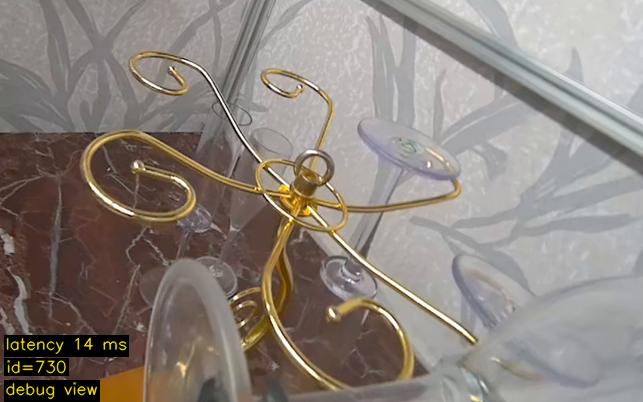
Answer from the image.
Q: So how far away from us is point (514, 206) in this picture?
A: Roughly 70.2 cm
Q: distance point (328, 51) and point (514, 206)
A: Roughly 37.6 cm
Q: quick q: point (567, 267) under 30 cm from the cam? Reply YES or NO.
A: NO
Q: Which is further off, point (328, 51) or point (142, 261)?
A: Point (328, 51)
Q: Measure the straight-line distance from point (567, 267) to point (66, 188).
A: Roughly 65.5 cm
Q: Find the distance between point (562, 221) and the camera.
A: Roughly 67.1 cm
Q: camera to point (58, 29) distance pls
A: Roughly 70.7 cm
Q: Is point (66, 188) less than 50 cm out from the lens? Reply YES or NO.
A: NO
